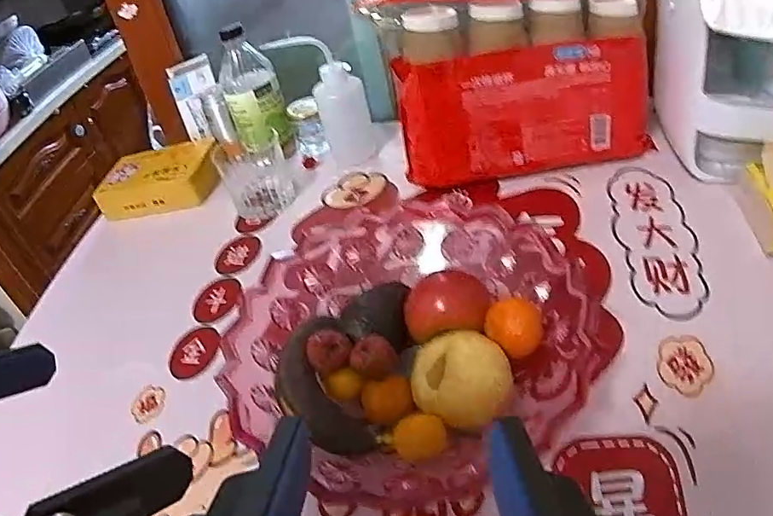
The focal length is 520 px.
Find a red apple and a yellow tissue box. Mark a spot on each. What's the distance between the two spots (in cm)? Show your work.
Red apple: at (447, 301), depth ~ 38.0 cm
Yellow tissue box: at (172, 177), depth ~ 63.1 cm
Gap in the image plane ~ 37.0 cm
Depth gap = 63.1 - 38.0 = 25.1 cm
Straight-line distance = sqrt(gap in the image plane**2 + depth gap**2) = sqrt(37.0**2 + 25.1**2) = 44.7 cm
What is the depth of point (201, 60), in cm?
67.3
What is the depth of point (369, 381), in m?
0.37
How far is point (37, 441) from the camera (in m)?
0.43
